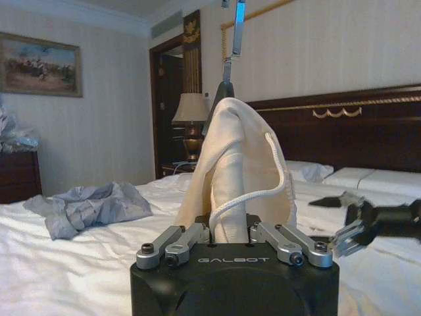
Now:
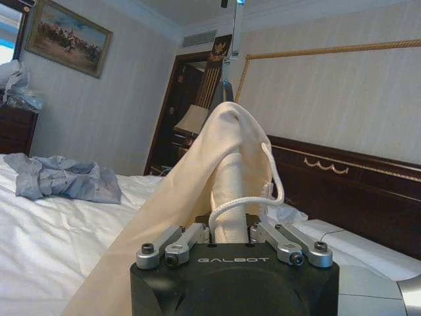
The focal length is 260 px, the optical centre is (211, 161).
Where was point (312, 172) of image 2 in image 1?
[325, 123]
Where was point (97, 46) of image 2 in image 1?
[69, 65]
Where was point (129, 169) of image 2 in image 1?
[140, 176]
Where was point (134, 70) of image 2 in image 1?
[113, 77]
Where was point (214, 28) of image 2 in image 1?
[178, 9]
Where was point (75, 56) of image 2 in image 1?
[51, 83]
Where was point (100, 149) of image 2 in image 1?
[107, 166]
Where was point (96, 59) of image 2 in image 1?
[72, 79]
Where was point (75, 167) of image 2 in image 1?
[96, 193]
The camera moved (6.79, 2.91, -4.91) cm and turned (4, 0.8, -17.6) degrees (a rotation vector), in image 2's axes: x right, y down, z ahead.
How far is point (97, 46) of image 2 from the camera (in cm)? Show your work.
Match in image 1: (69, 65)
Lens distortion: small
With the camera's turn undone = (69, 65) rotated by (-4, -0.8, 17.6) degrees = (101, 47)
Disparity in x = 101 - 97 = 4 px, too small to triangulate
Depth by eye ~ 320.3 cm
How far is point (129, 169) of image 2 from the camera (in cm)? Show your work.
Match in image 1: (140, 176)
Lens distortion: small
With the camera's turn undone = (140, 176) rotated by (-4, -0.8, 17.6) degrees = (132, 171)
Disparity in x = 132 - 129 = 3 px, too small to triangulate
Depth by eye ~ 384.6 cm
